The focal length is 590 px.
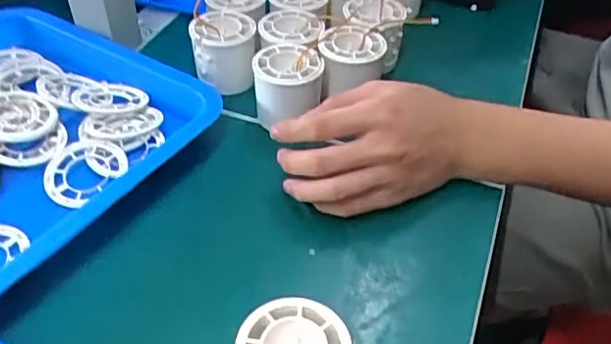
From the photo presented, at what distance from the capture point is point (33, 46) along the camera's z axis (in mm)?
526

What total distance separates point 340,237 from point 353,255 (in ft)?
0.055

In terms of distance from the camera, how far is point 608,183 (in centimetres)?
42.3

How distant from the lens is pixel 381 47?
1.514 feet

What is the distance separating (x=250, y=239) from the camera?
1.326 ft

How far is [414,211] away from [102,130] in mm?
239

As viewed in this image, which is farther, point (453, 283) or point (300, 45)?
point (300, 45)

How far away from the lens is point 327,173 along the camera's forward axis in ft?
1.249

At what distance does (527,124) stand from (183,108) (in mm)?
261

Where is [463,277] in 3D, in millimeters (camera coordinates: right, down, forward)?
(101, 68, 375)

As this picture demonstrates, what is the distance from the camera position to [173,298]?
0.407 meters

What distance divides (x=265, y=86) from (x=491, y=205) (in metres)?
0.187

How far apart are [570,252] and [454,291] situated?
329mm

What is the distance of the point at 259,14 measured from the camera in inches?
19.64

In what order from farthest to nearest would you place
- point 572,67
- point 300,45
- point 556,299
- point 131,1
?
point 572,67 → point 556,299 → point 131,1 → point 300,45

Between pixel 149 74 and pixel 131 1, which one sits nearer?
pixel 149 74

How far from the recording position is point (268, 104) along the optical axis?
0.449m

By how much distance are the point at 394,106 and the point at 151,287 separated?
20.6 centimetres

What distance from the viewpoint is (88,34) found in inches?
19.60

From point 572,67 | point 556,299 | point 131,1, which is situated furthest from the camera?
point 572,67

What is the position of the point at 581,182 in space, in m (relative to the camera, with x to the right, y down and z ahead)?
(0.199, 0.007, 0.422)

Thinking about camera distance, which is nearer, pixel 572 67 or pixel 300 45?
pixel 300 45

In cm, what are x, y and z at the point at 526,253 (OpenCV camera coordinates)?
(23.7, 8.7, 63.0)
